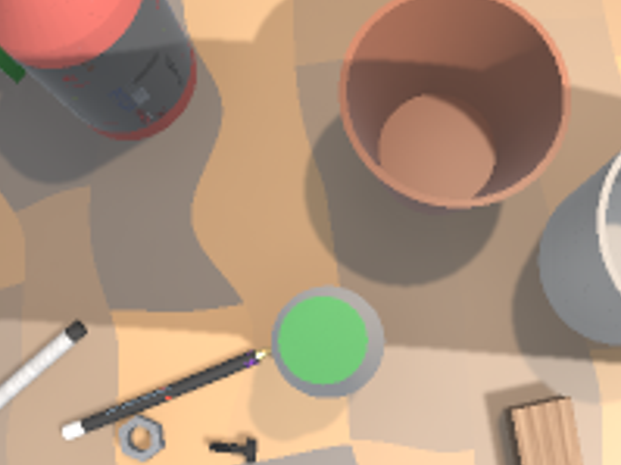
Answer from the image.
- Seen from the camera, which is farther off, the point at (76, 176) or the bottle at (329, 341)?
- The point at (76, 176).
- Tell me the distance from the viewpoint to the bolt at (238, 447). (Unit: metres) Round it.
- 0.37 m.
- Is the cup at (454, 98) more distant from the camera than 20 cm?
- Yes.
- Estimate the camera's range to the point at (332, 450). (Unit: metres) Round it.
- 0.37 m.
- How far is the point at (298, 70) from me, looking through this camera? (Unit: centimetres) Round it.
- 40 cm.
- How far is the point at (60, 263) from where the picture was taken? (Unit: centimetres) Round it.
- 40 cm.
